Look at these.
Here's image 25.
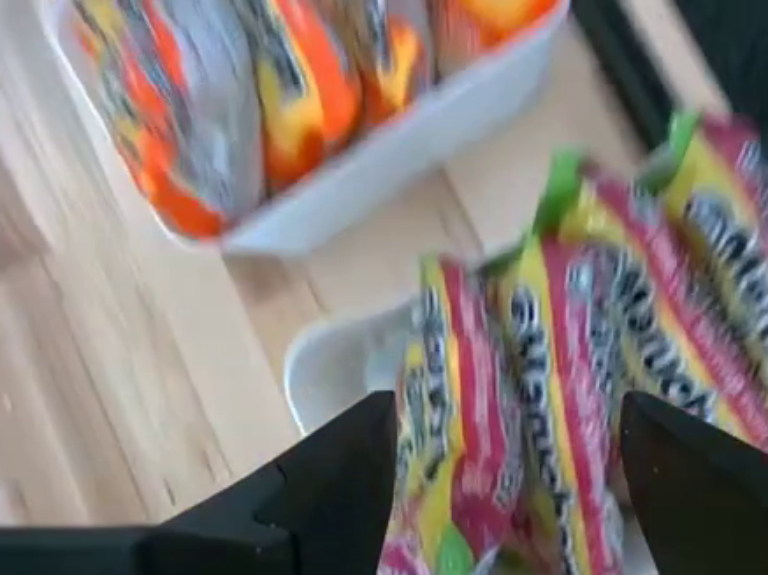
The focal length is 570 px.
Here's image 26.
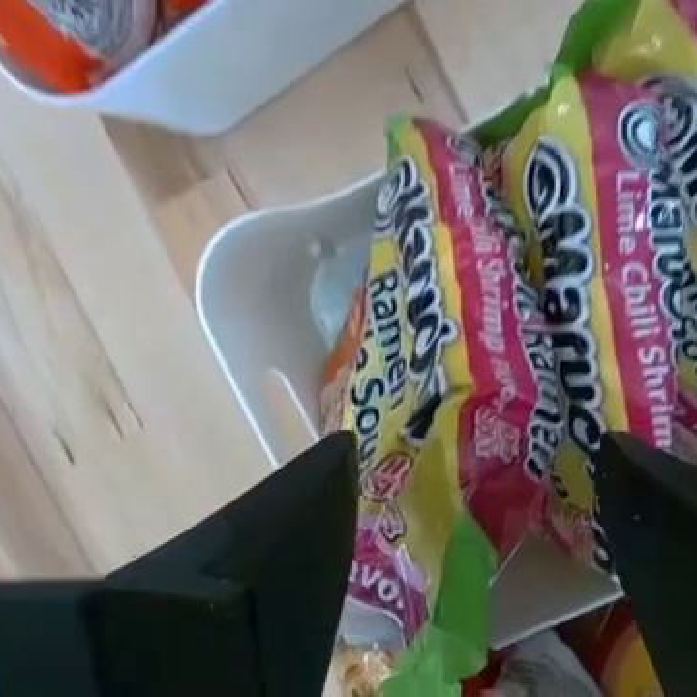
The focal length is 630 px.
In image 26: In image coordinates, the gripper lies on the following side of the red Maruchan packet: left.
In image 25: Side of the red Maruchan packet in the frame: right.
